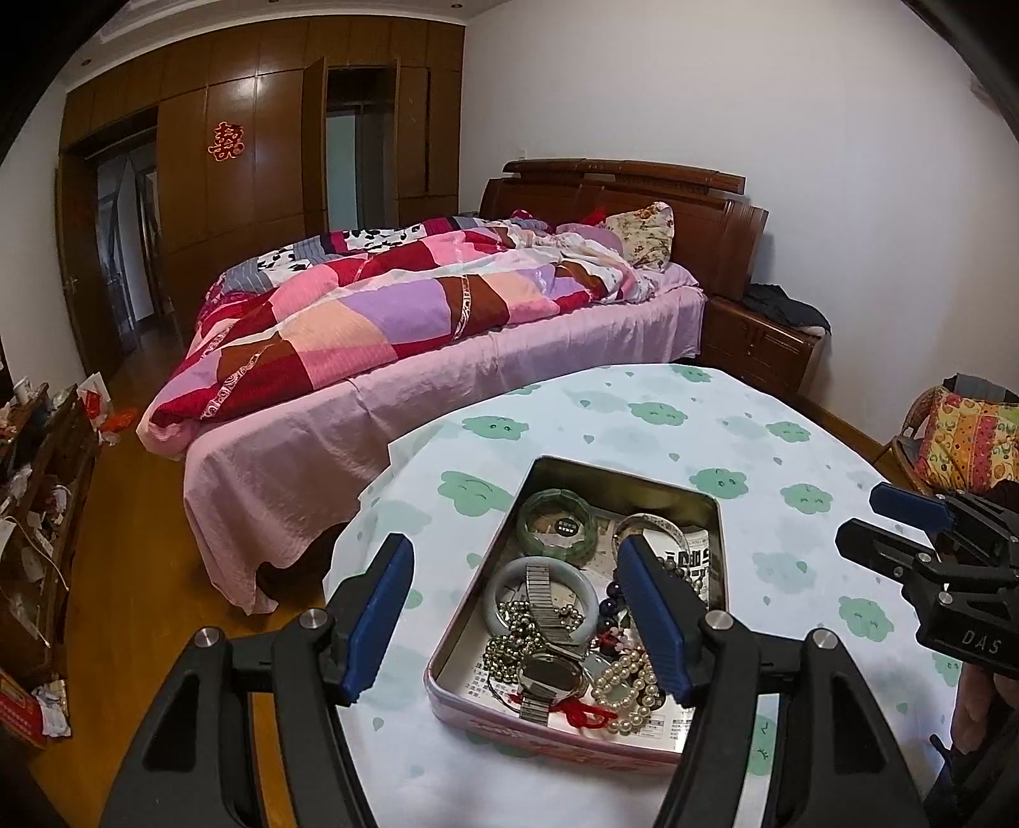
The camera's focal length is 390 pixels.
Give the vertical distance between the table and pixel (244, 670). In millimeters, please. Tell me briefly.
Pixel (244, 670) is 148 millimeters above the table.
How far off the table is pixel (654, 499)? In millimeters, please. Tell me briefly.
Measured up from the table, pixel (654, 499) is at 22 millimeters.
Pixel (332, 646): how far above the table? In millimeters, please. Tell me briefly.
Measured up from the table, pixel (332, 646) is at 148 millimeters.
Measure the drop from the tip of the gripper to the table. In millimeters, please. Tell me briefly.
To bring its tips level with the table, the hand must descend 120 millimeters.
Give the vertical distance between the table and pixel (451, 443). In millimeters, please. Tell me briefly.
Measured up from the table, pixel (451, 443) is at 0 millimeters.
